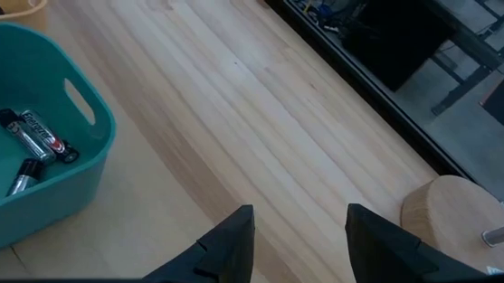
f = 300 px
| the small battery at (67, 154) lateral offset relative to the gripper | Left by 5 inches. |
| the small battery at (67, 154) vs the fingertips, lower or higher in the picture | Higher. |
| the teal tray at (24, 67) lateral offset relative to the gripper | Left by 6 inches. |
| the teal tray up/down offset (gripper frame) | Up by 2 inches. |
